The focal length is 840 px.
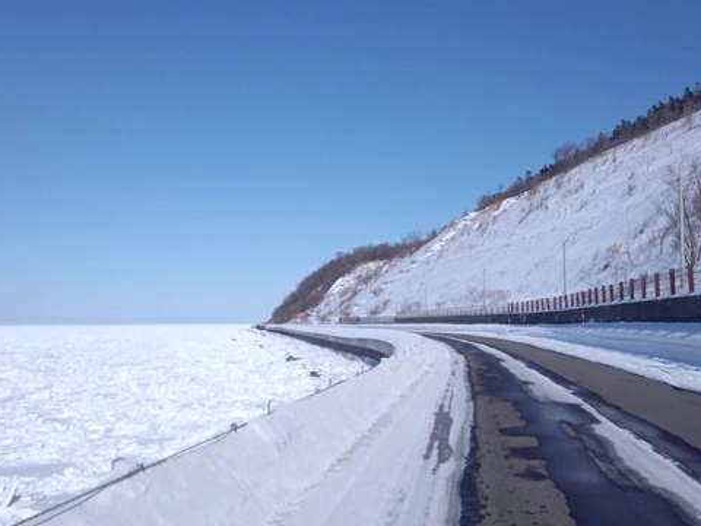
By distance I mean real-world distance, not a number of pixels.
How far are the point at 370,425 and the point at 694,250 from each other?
185 ft

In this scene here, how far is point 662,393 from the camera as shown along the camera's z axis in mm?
16912

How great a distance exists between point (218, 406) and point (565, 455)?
9.98m

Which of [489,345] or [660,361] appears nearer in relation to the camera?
[660,361]

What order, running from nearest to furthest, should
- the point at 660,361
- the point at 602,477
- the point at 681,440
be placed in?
the point at 602,477
the point at 681,440
the point at 660,361

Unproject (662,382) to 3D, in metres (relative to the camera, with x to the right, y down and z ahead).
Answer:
(7.42, 2.83, 19.81)

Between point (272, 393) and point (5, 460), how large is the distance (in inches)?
414

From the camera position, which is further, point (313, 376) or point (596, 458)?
point (313, 376)

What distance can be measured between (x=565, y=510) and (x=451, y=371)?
58.3 ft

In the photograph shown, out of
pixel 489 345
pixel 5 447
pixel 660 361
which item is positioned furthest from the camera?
pixel 489 345

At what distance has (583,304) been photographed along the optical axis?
5509cm

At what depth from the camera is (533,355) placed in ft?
108

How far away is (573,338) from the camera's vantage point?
45991 mm

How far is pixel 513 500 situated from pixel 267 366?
94.9ft

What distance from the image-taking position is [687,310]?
2994 cm

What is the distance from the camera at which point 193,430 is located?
14272mm

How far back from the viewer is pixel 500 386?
19405 millimetres

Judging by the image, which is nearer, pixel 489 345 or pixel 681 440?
pixel 681 440

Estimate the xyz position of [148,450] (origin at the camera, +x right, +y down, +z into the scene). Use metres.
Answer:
(-2.86, 2.66, 11.92)

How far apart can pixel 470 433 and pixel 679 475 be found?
149 inches

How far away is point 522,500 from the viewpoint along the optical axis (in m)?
7.49

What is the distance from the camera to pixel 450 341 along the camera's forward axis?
5061 cm

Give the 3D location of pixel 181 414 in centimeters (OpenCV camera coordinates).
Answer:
(-338, 303, 1686)
